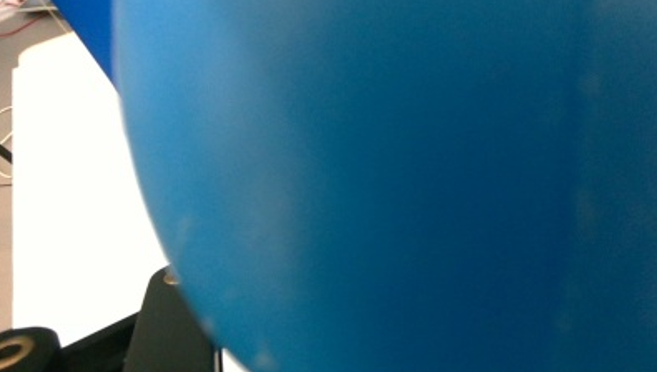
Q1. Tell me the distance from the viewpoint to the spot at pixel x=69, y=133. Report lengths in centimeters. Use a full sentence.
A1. The depth of the spot at pixel x=69, y=133 is 39.0 cm.

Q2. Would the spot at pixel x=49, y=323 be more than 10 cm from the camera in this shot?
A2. yes

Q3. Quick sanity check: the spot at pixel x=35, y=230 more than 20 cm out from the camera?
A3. yes

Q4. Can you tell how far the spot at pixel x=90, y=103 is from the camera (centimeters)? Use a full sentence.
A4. From the viewpoint of this photo, the spot at pixel x=90, y=103 is 41.7 cm away.

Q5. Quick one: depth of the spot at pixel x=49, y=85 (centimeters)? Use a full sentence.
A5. As far as I can tell, the spot at pixel x=49, y=85 is 44.6 cm from the camera.

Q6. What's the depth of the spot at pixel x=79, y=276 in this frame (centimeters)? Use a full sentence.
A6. The distance from the camera to the spot at pixel x=79, y=276 is 28.9 cm.

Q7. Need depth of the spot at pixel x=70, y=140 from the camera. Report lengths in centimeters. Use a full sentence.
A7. The spot at pixel x=70, y=140 sits 38.4 cm from the camera.

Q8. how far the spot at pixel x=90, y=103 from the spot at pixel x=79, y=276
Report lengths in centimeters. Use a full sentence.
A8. In the real scene, the spot at pixel x=90, y=103 and the spot at pixel x=79, y=276 are separated by 22.5 cm, point to point.

